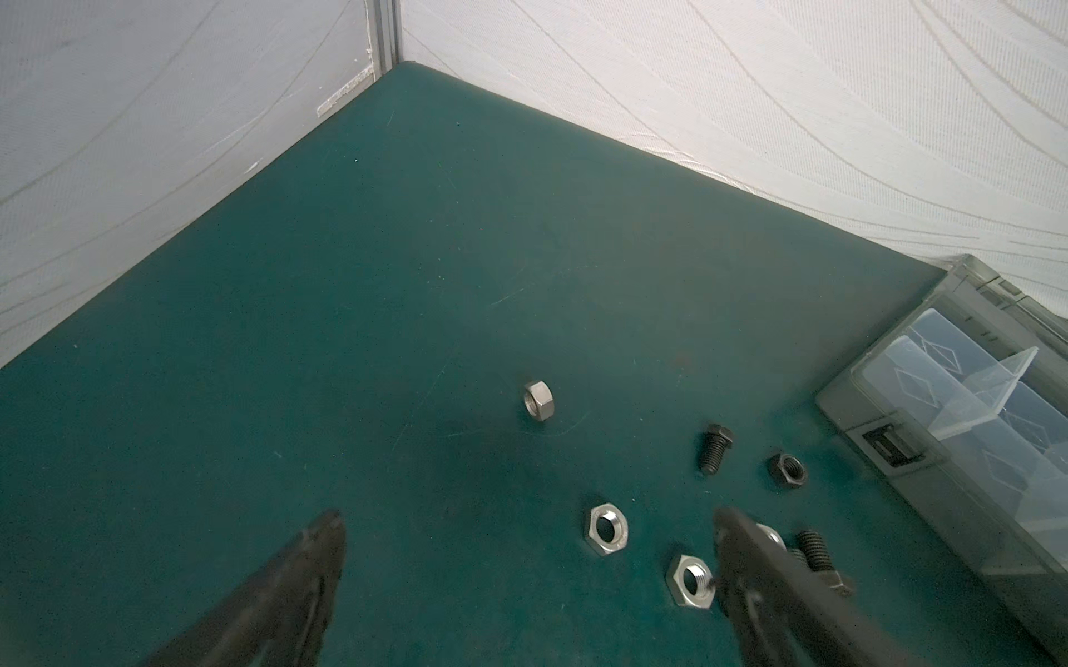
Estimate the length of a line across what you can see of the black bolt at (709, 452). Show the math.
Physical span ≈ 3.5 cm
Edges: (699, 470), (724, 426)
Span in pixels = √((724 - 699)² + (470 - 426)²) = 51 px
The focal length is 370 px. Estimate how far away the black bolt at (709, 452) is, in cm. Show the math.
Distance from the camera = focal length · physical span / span in pixels = 370 · 3.5 / 51 = 25.4 cm
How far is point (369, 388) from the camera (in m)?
0.25
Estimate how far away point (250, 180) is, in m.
0.34
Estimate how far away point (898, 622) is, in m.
0.23
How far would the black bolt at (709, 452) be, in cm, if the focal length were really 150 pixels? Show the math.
Distance from the camera = focal length · physical span / span in pixels = 150 · 3.5 / 51 = 10.3 cm
